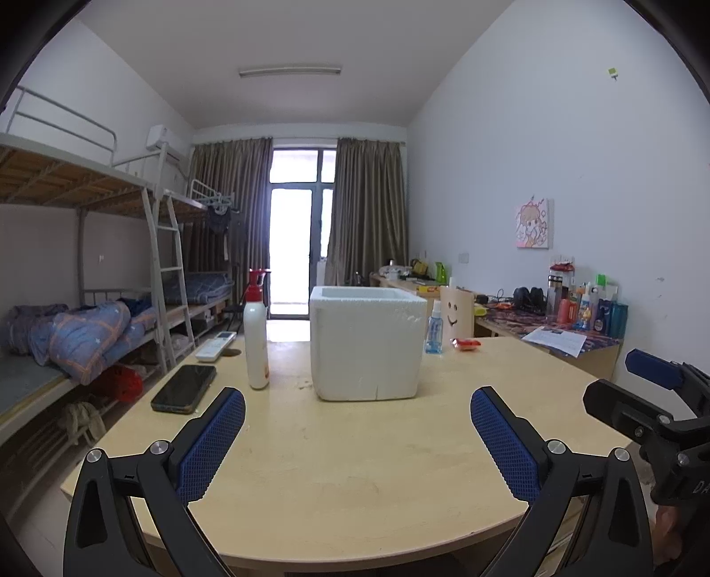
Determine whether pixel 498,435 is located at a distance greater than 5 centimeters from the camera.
yes

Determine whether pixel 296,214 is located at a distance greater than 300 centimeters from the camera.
yes

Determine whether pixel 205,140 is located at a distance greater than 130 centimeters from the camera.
yes

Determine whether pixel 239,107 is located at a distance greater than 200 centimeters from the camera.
yes

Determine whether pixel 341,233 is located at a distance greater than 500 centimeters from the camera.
no

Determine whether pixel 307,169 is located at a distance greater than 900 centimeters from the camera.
no

